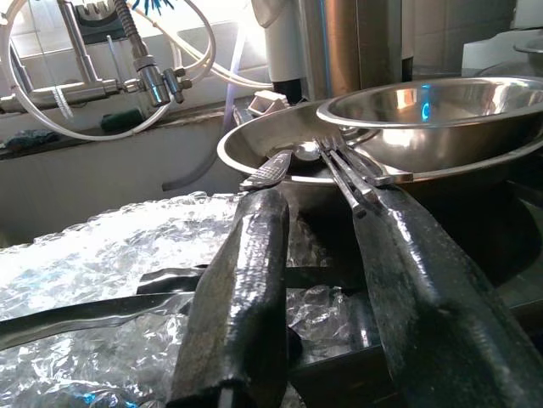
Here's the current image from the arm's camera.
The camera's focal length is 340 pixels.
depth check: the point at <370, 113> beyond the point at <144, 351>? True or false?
True.
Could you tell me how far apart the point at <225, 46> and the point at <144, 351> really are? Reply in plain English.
In the real scene, the point at <225, 46> and the point at <144, 351> are separated by 51.5 cm, point to point.
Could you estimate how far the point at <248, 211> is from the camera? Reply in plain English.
The photo places the point at <248, 211> at a depth of 8.8 cm.
